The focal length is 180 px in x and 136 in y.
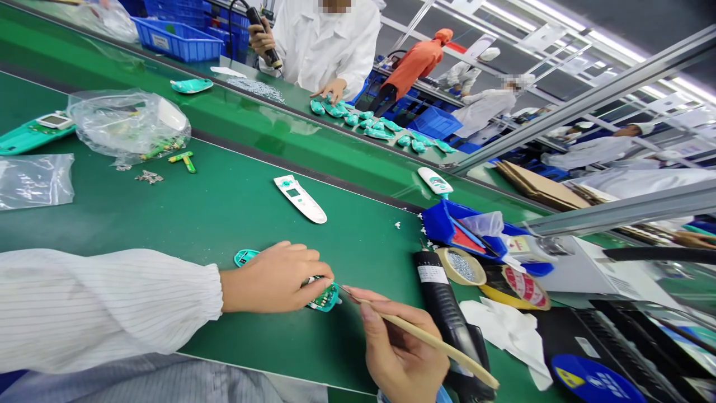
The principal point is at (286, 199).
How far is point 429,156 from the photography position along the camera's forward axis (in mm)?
760

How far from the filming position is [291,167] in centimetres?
37.4

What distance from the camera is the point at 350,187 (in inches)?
15.26

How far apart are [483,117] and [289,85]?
3512 millimetres

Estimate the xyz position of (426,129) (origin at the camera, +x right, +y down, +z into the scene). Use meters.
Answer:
(2.076, -1.376, 2.611)

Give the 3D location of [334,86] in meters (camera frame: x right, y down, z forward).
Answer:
(0.173, -0.538, 0.630)

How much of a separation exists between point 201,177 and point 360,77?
3.042 feet

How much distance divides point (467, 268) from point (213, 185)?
1.630ft

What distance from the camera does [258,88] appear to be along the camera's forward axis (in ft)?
2.009

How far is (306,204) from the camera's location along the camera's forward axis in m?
0.308

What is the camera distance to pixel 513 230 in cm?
37.7

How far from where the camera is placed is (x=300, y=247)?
0.725 feet

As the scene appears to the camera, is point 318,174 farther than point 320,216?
Yes

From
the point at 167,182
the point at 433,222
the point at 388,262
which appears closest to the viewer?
the point at 167,182

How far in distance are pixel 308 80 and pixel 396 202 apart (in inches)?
34.90

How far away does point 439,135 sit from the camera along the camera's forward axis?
2596 mm

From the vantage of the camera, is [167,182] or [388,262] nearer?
[167,182]

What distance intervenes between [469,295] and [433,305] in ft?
0.407

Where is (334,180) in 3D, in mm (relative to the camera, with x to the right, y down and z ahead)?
(105, -54, 383)

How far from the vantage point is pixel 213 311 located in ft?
0.473

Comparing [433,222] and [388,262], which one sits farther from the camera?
[433,222]

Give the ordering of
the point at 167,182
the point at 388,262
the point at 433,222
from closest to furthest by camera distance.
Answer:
1. the point at 167,182
2. the point at 388,262
3. the point at 433,222

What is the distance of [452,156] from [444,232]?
744mm
